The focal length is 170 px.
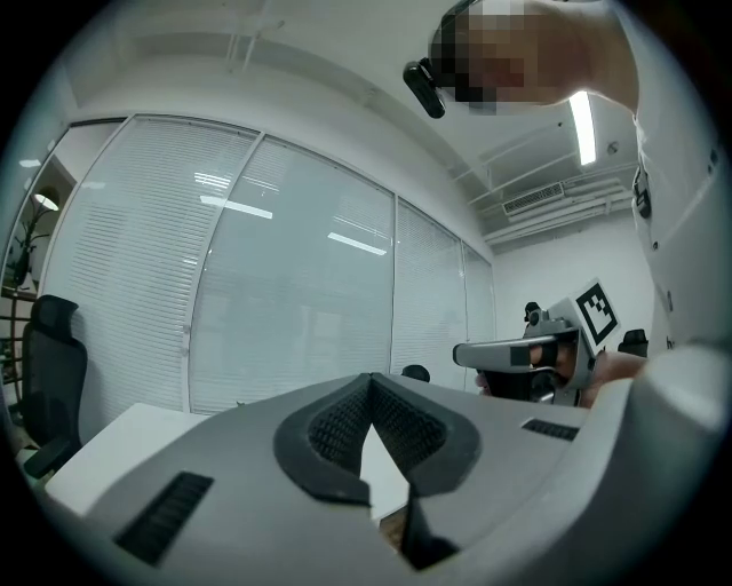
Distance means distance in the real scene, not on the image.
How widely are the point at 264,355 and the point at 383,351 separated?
2.180ft

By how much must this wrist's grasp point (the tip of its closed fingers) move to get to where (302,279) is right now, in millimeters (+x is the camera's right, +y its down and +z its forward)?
(-327, -103, 727)

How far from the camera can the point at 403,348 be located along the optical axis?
3.622 ft

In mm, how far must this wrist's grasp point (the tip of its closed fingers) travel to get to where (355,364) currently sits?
886

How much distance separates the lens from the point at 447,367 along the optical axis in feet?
4.47

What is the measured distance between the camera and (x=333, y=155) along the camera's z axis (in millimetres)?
1034

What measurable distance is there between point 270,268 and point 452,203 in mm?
2171

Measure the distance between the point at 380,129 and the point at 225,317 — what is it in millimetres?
2087

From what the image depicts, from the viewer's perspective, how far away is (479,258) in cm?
211.6

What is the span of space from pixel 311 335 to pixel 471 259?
2037 mm

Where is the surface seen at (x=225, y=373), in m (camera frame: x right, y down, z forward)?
(-0.606, 0.365, 0.582)

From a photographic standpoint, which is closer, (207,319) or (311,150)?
(207,319)

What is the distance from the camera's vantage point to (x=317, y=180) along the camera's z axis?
96.3cm

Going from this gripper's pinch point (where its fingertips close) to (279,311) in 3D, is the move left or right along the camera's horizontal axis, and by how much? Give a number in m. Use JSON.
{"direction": "left", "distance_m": 0.413}

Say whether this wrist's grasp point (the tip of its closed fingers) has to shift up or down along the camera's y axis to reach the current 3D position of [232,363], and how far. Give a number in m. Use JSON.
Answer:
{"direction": "down", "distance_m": 0.268}

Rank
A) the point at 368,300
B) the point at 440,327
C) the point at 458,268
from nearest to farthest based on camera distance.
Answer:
the point at 368,300
the point at 440,327
the point at 458,268

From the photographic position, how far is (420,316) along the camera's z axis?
124.4cm

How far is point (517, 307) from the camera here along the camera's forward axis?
6.775 feet

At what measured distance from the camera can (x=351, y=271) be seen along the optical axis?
0.99 metres

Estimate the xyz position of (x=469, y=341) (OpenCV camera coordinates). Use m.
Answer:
(1.097, 0.553, 1.631)

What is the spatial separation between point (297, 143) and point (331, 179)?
0.34 meters

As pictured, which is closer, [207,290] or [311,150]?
[207,290]

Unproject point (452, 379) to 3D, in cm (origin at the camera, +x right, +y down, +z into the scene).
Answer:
(79.1, 82.6, 138.3)

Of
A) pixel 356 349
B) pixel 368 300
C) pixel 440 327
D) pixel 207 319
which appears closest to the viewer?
pixel 207 319

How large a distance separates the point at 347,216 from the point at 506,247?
9.307ft

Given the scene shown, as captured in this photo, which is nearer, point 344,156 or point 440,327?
point 344,156

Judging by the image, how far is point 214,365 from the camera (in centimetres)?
56.0
